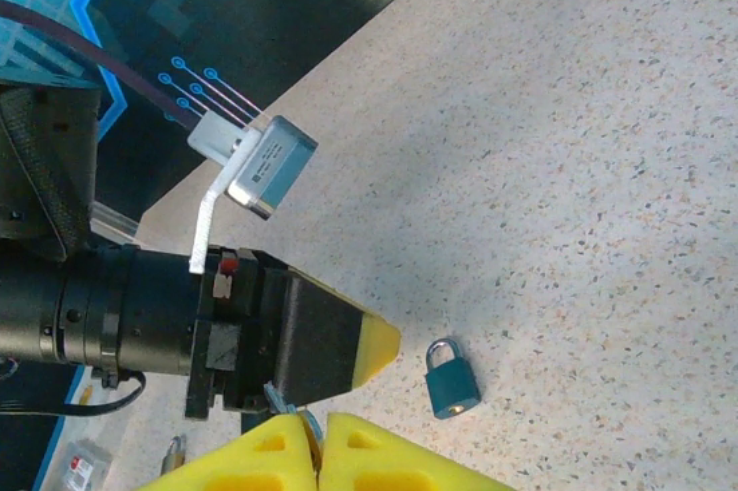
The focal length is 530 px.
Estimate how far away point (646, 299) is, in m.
0.225
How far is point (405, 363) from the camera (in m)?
0.314
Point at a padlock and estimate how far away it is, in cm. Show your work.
Location: (453, 391)
Endpoints: (427, 383), (472, 369)
Size in pixels = √((472 - 427)² + (383 - 369)²) = 47 px
Real size ≈ 2.5 cm
Depth = focal length · real size / size in pixels = 530 · 2.5 / 47 = 28.2 cm
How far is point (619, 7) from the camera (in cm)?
31.2
